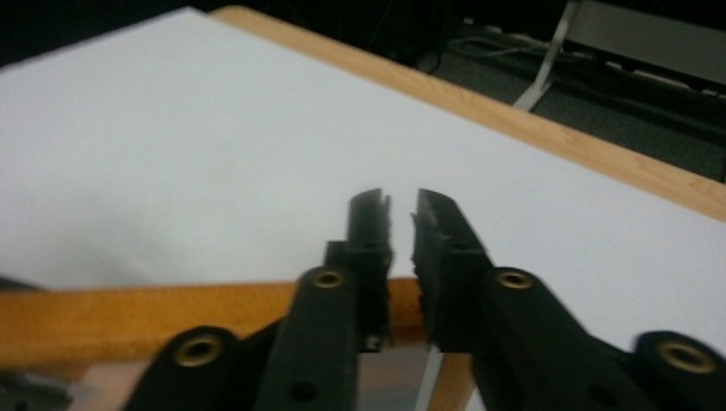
1. Report the depth value at the surface at column 345, row 341. (in metres) Digits only.
0.056
2. What distance is the surface at column 493, row 93 from the camera at? (in metres) Digits only.
1.544
3. How far off is the surface at column 408, row 327 from whoever took this picture? (in metres) Digits only.
0.089
